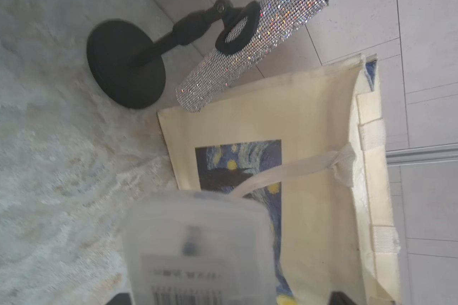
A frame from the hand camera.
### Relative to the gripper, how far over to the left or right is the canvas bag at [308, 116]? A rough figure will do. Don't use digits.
right by seventy-nine millimetres

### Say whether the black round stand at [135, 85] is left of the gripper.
yes

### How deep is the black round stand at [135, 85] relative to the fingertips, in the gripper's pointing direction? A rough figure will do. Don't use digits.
two hundred eighty-one millimetres

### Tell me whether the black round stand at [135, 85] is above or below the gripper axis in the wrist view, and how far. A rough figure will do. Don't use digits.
up by thirty-one millimetres

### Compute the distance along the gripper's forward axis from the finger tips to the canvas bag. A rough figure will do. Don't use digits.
one hundred seventy-five millimetres

